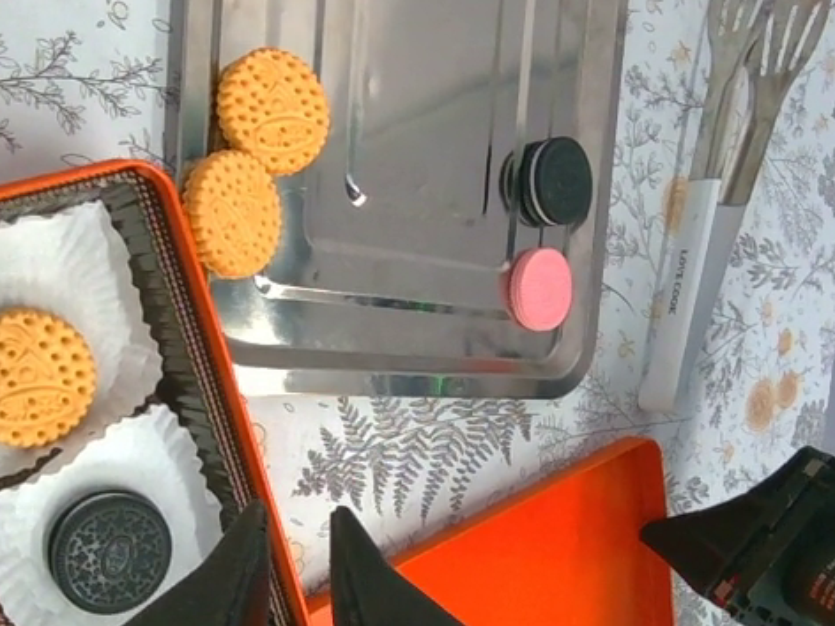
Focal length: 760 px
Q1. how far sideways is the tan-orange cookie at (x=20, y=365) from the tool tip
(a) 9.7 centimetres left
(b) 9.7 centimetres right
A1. (a)

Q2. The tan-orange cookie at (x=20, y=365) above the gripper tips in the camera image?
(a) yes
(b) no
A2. (a)

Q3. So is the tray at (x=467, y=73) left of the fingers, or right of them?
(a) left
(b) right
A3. (b)

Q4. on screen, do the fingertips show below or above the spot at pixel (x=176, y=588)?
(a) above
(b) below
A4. (a)

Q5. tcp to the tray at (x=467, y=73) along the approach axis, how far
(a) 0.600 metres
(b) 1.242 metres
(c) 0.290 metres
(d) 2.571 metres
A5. (c)

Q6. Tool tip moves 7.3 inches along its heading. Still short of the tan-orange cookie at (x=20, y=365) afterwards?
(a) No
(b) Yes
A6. (a)

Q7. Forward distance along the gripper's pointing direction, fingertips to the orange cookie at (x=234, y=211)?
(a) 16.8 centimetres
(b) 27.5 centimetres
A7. (a)

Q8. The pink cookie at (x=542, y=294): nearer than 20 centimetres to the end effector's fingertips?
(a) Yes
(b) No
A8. (b)

